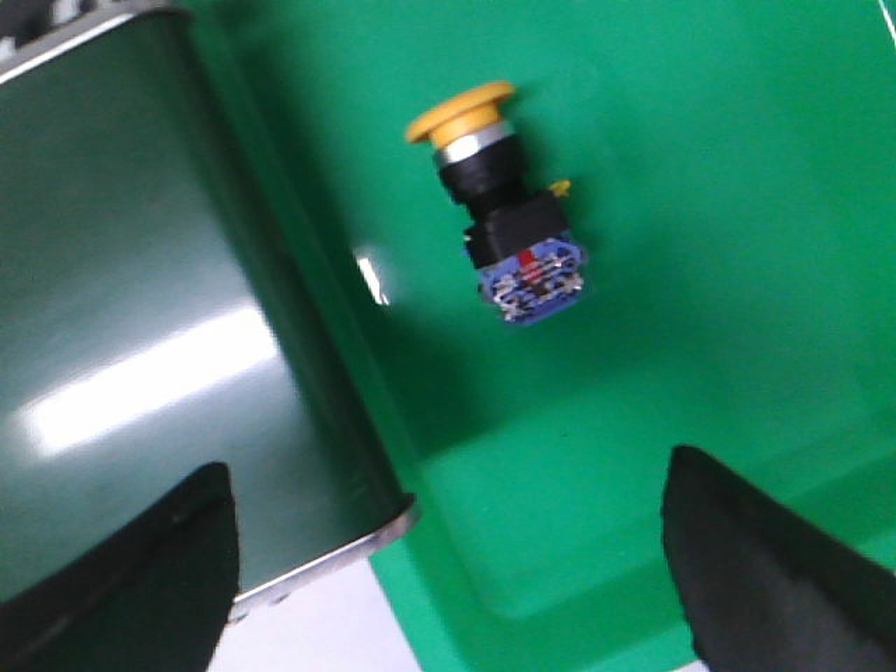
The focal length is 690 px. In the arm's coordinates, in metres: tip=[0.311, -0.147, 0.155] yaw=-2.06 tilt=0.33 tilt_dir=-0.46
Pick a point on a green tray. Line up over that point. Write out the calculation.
Green tray: at (720, 133)
Spot straight below the gripper: (462, 395)
Gap right in the picture ~ 0.096 m
Gap up in the picture ~ 0.093 m
Picture right, in the arm's axes = (cos(yaw), sin(yaw)) = (cos(-2.06), sin(-2.06)) = (-0.470, -0.883)
Picture up, in the arm's axes = (-sin(yaw), cos(yaw)) = (0.883, -0.470)
Move = gap right * picture right + gap up * picture up = 0.096 * (-0.470, -0.883) + 0.093 * (0.883, -0.470) = (0.037, -0.128) m
Goal = tip + move = (0.311, -0.147) + (0.037, -0.128) = (0.348, -0.275) m
Length of the move = sqrt(0.037**2 + (-0.128)**2) = 0.133 m
Lined up already (within 0.02 m)? 0.133 >= 0.02, so no
